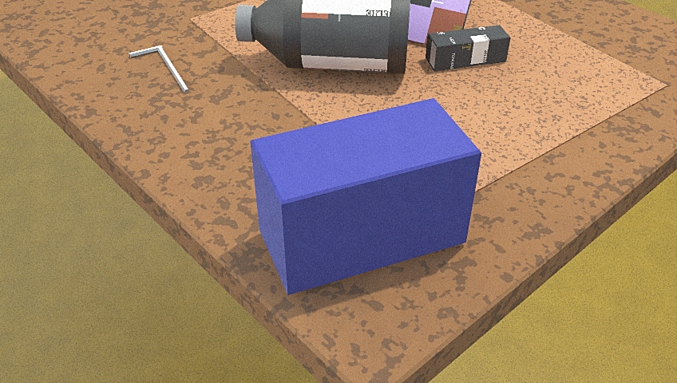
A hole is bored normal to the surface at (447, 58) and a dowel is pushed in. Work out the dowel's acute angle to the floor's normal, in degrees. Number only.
90
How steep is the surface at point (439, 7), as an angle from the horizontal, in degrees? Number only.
56
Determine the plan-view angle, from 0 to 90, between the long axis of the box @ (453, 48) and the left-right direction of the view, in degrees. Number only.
14
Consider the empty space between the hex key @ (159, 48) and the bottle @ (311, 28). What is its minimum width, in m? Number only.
0.056
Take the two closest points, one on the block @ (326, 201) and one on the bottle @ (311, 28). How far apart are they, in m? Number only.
0.121
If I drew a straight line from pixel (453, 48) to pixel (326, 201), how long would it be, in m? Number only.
0.267
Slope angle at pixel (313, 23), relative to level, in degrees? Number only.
57
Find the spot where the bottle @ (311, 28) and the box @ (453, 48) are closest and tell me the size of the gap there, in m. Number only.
0.017
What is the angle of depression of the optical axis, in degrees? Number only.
42
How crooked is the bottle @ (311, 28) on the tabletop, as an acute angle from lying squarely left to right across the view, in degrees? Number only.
5
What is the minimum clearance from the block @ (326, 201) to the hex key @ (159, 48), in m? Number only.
0.177
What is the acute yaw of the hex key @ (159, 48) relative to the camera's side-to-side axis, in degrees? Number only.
63
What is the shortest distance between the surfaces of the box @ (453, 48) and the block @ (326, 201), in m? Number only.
0.151
